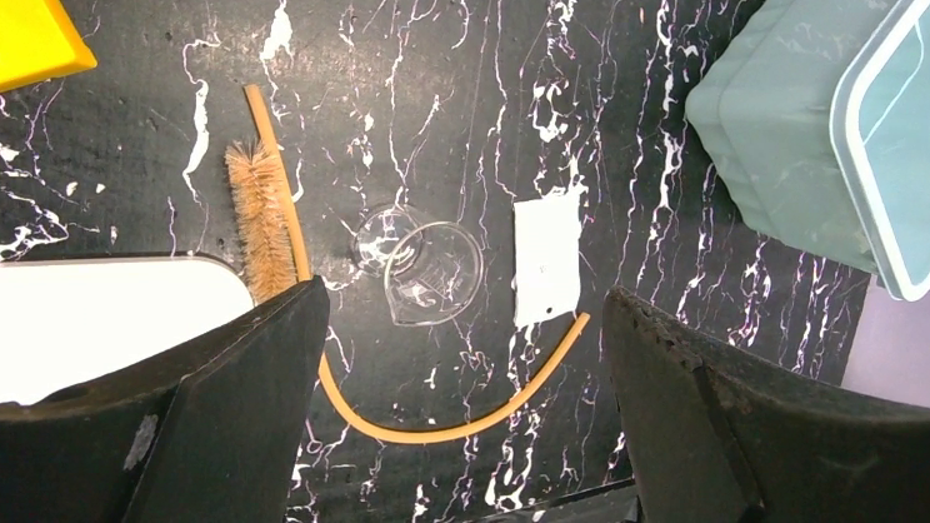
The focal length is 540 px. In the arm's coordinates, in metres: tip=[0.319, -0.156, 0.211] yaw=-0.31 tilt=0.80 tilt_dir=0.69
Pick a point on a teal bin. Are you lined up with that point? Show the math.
Teal bin: at (848, 104)
Going straight down, the gripper lands at: (301, 192)
Error right in the picture ≈ 0.275 m
Error up in the picture ≈ 0.051 m
Picture right, in the arm's axes = (cos(yaw), sin(yaw)) = (cos(-0.31), sin(-0.31)) = (0.952, -0.305)
Picture up, in the arm's axes = (-sin(yaw), cos(yaw)) = (0.305, 0.952)
Move = error right * picture right + error up * picture up = 0.275 * (0.952, -0.305) + 0.051 * (0.305, 0.952) = (0.277, -0.035) m
New position = tip + move = (0.319, -0.156) + (0.277, -0.035) = (0.596, -0.191) m
Length of the move = sqrt(0.277^2 + (-0.035)^2) = 0.279 m
Lined up (within 0.02 m)? 0.279 >= 0.02, so no
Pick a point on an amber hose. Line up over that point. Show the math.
Amber hose: at (384, 434)
Going straight down, the gripper lands at: (301, 192)
Error right in the picture ≈ 0.044 m
Error up in the picture ≈ -0.172 m
Picture right, in the arm's axes = (cos(yaw), sin(yaw)) = (cos(-0.31), sin(-0.31)) = (0.952, -0.305)
Picture up, in the arm's axes = (-sin(yaw), cos(yaw)) = (0.305, 0.952)
Move = error right * picture right + error up * picture up = 0.044 * (0.952, -0.305) + (-0.172) * (0.305, 0.952) = (-0.011, -0.177) m
New position = tip + move = (0.319, -0.156) + (-0.011, -0.177) = (0.308, -0.333) m
Length of the move = sqrt((-0.011)^2 + (-0.177)^2) = 0.177 m
Lined up to begin with (within 0.02 m)? 0.177 >= 0.02, so no
